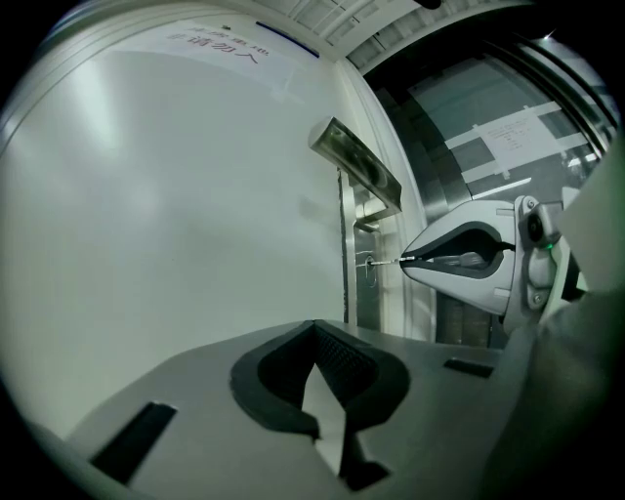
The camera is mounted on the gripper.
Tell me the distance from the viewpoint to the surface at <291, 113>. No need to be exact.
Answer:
About 15 cm.
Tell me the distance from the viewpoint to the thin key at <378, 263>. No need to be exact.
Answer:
About 17 cm.
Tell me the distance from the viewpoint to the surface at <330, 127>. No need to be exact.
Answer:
About 7 cm.
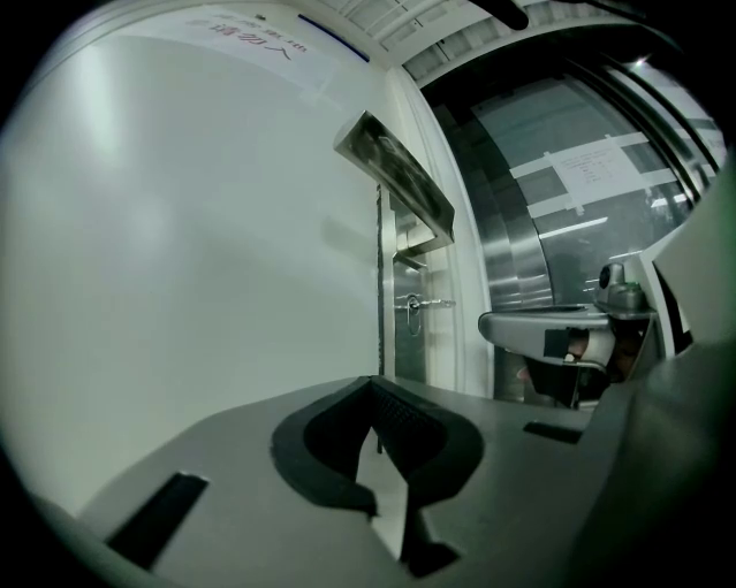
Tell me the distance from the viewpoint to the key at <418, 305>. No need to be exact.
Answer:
About 17 cm.
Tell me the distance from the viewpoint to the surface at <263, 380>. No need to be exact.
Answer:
About 8 cm.
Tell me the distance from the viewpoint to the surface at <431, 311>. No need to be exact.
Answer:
About 18 cm.
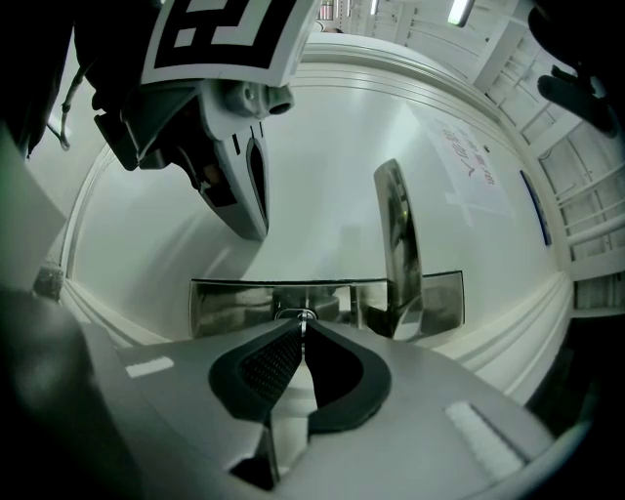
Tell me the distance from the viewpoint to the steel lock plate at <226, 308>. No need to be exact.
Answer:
About 13 cm.
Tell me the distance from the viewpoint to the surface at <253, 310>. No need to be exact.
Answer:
About 13 cm.
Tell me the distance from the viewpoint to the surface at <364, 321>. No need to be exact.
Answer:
About 13 cm.
